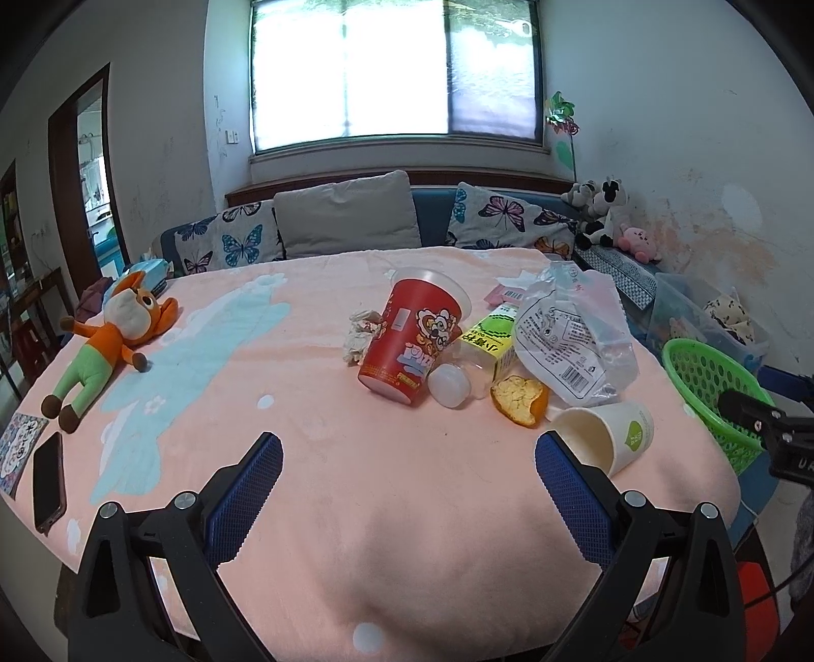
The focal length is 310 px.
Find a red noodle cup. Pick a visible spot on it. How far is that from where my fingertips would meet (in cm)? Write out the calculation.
Where the fingertips would meet: pixel (405, 428), depth ≈ 13.1 cm
Red noodle cup: pixel (412, 341), depth ≈ 27.6 cm
Ahead = object depth - fingertip depth = 27.6 - 13.1 = 14.5 cm
Right of the fingertips ≈ 0.6 cm
Down from the fingertips ≈ -3.9 cm
Total distance = √(ahead² + right² + down²) = √(14.5² + 0.6² + (-3.9)²) = 15.0 cm
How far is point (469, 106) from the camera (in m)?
1.638
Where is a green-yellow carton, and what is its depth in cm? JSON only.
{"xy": [488, 338], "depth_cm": 31.5}
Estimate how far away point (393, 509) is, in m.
0.212
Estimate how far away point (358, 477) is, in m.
0.235
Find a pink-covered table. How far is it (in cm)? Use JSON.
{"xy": [316, 458], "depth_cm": 25.0}
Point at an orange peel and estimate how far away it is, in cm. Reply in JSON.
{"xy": [518, 400], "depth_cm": 27.1}
